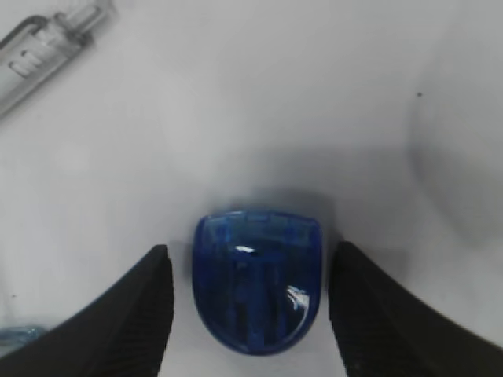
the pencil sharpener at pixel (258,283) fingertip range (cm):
1.4
